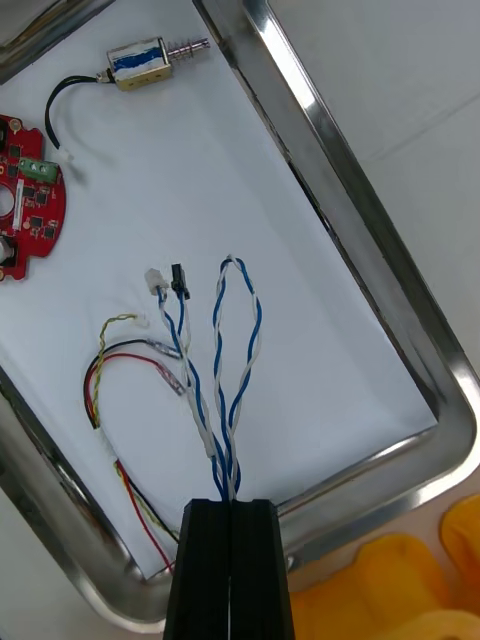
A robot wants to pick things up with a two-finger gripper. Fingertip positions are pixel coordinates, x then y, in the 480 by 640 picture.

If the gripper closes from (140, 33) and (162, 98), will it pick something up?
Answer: Yes

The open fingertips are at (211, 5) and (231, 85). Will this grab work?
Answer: No

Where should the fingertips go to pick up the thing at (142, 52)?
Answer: [[144, 27], [166, 101]]

